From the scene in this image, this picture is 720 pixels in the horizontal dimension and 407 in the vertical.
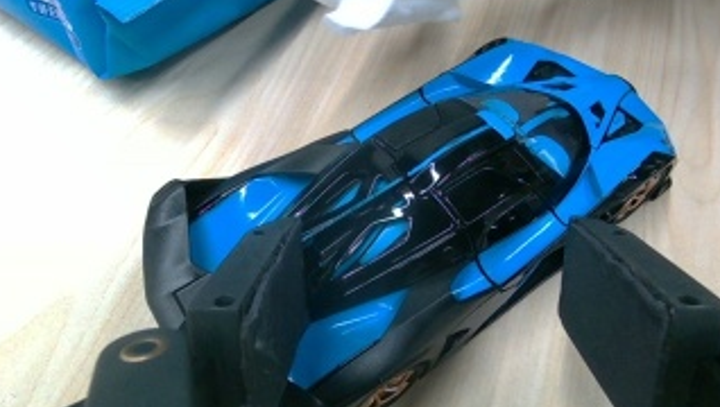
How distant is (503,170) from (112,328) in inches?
4.37

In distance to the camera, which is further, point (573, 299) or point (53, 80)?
point (53, 80)

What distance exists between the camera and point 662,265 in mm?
74

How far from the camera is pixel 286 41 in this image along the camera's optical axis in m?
0.200

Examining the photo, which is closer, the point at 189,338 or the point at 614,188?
the point at 189,338

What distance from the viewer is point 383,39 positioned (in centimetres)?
19.7

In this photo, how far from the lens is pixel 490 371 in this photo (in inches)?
4.73

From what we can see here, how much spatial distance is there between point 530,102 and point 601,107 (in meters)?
0.022

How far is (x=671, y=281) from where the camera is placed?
6.8 centimetres

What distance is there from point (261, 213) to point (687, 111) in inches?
5.92

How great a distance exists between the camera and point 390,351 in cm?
9.9

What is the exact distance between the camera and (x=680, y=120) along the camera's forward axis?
0.538 feet

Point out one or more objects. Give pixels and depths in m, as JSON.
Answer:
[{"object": "car", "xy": [474, 179], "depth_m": 0.116}]

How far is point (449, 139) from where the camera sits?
121 mm

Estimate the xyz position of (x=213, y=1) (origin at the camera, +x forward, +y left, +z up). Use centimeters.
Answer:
(18.7, 5.3, 7.4)

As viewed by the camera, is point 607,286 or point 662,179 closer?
point 607,286

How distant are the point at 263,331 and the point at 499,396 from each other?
7.4 cm

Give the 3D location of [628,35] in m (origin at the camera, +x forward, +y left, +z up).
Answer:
(0.191, -0.107, 0.067)
